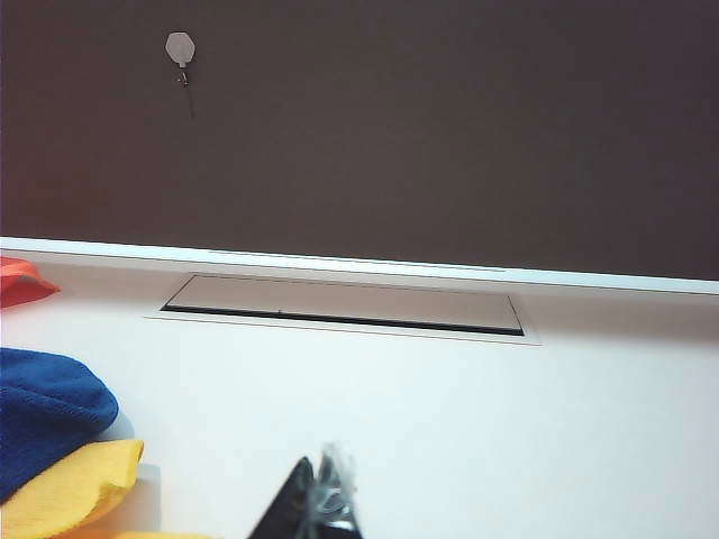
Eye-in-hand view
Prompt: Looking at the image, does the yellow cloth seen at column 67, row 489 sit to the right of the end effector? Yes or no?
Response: No

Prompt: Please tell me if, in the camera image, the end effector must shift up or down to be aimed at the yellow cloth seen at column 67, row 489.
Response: Down

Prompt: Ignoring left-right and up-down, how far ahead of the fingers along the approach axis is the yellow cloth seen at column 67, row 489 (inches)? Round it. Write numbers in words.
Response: Four inches

